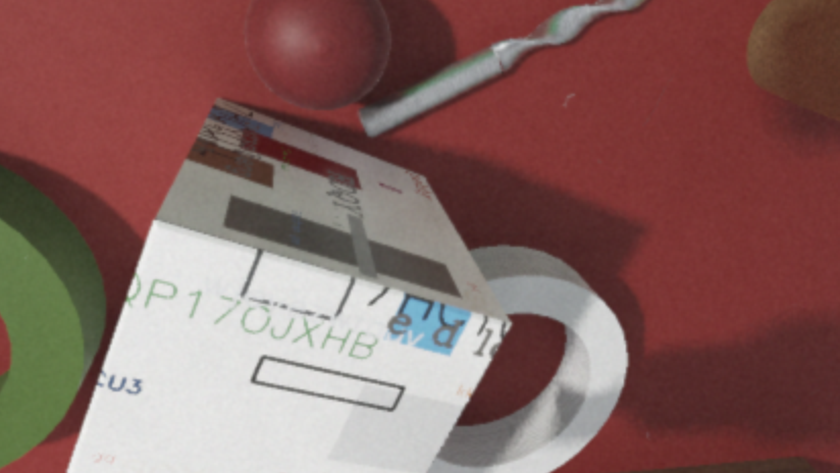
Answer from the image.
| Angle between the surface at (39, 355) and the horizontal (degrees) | 0 |
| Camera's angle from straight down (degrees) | 29 |
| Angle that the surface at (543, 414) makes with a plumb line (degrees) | 0 |
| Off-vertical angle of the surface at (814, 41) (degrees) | 3 |
